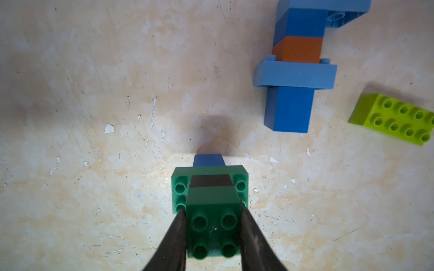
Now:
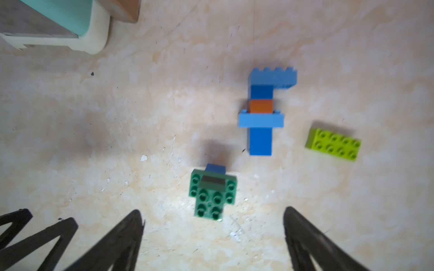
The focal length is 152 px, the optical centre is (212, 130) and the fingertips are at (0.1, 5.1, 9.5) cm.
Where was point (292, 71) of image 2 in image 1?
out of view
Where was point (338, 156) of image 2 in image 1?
[397, 137]
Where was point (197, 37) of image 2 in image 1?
out of view
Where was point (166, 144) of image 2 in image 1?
[142, 109]
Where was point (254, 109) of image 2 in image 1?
[289, 55]
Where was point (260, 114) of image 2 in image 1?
[298, 65]
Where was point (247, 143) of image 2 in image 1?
[266, 113]
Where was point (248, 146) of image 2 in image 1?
[270, 117]
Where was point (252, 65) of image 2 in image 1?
out of view
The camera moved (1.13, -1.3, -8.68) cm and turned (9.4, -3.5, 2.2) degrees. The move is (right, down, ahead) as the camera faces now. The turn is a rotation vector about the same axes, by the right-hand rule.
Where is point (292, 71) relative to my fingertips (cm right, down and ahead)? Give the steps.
Same point in image 1: out of view, so can't triangulate
Depth by eye ≈ 21.4 cm
Right of the camera ≈ 11.4 cm
Down from the camera ≈ -7.7 cm
Offset = (right, down, depth) − fingertips = (11.4, -7.7, 21.4) − (0.1, 5.1, 9.5) = (11.3, -12.8, 11.9) cm
Between the fingers? no
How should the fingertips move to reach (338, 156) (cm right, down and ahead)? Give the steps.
Same point in image 1: (397, 137)
Lens distortion: small
With the camera's turn undone = (397, 137) rotated by (-9.4, 3.5, -2.2) degrees = (426, 156)
Parallax in x = 426 − 338 = 88 px
Pixels from centre = 426 − 212 = 214 px
Depth = (focal length × move right − pixels from centre × move ahead) ÷ parallax = (152 × 1.13 − 214 × (-8.68)) ÷ 88 = (171.76 − (-1857.52)) ÷ 88 = 2029.28 ÷ 88 = 23.1 cm
Right of the camera ≈ 19.3 cm
Down from the camera ≈ 3.8 cm
Offset = (right, down, depth) − fingertips = (19.3, 3.8, 23.1) − (0.1, 5.1, 9.5) = (19.2, -1.3, 13.6) cm
Between the fingers? no
